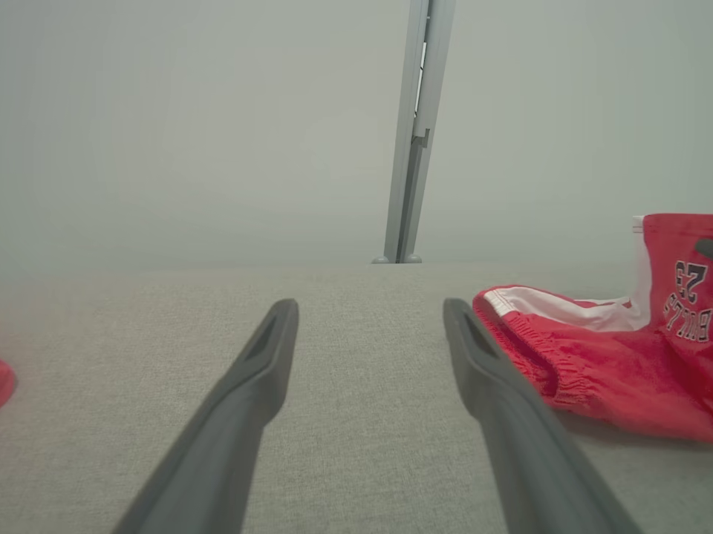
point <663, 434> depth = 221 mm.
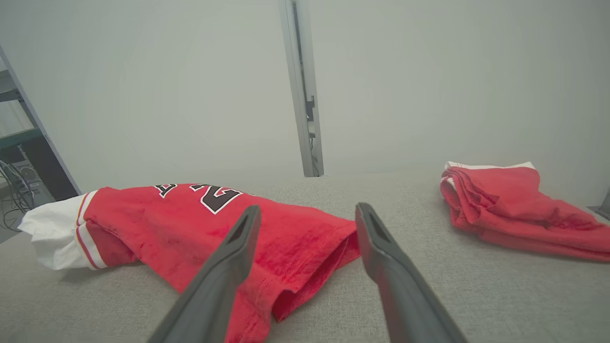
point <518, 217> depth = 238 mm.
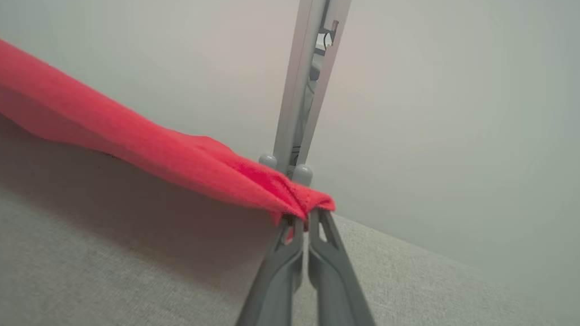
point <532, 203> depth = 413 mm.
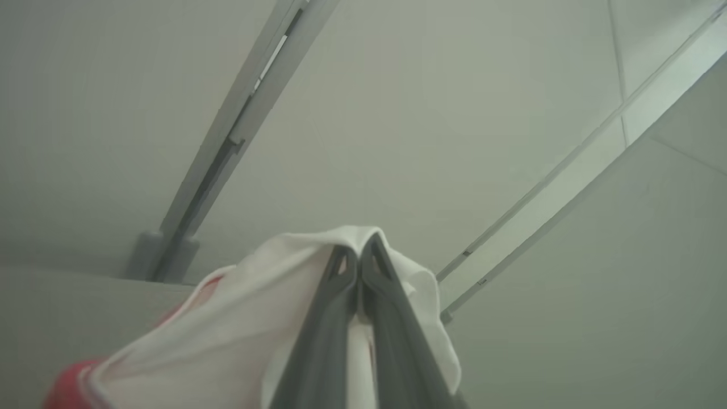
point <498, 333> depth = 971 mm.
